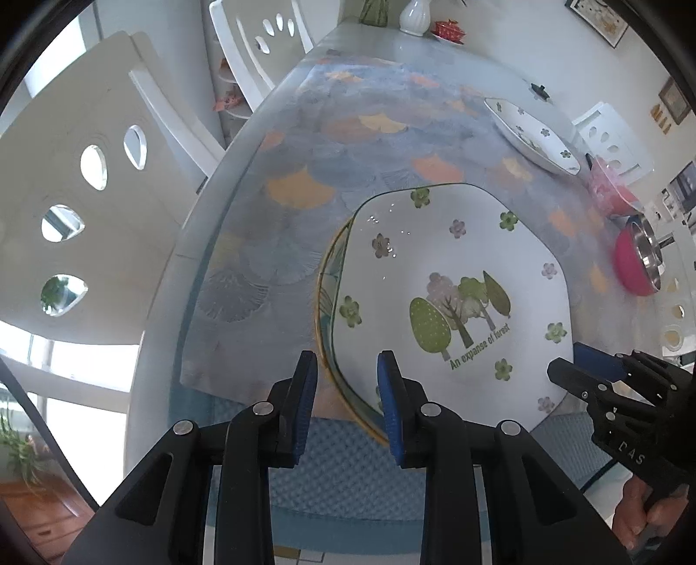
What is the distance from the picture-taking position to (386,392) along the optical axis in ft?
0.31

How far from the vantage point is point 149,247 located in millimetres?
238

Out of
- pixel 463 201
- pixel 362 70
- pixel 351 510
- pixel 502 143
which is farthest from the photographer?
pixel 362 70

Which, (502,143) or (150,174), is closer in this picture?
(150,174)

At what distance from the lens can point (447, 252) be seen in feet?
0.60

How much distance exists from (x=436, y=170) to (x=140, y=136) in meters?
0.33

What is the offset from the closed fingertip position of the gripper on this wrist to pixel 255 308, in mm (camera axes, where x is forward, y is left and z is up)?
(42, 60, 23)

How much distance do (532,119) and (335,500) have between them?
600mm

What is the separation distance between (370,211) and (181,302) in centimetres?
14.8

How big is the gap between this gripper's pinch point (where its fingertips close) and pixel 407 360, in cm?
4.8

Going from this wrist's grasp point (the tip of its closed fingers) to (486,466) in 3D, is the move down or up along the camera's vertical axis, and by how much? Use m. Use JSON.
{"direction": "down", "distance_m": 0.020}

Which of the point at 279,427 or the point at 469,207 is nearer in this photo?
the point at 279,427

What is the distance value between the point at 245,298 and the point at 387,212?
0.363ft

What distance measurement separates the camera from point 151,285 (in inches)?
9.57

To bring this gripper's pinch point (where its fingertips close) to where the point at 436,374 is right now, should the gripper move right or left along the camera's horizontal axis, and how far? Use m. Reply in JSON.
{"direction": "right", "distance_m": 0.059}

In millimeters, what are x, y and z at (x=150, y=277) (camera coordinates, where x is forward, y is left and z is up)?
(241, 217, 15)

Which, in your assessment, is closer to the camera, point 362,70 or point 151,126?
point 151,126

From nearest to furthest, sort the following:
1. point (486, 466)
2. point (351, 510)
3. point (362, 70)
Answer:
point (486, 466), point (351, 510), point (362, 70)

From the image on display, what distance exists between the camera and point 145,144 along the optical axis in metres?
0.20

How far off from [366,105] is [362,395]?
1.051ft

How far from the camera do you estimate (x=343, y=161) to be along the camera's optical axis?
230 mm

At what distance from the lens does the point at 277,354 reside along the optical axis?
16.4 centimetres

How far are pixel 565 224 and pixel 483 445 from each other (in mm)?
341

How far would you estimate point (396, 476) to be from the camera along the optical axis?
144 mm

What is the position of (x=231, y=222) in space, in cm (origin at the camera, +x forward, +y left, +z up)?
(19.3, 9.0, 5.4)

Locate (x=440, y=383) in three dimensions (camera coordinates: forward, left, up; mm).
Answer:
(155, -61, -59)

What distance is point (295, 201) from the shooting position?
0.21 metres
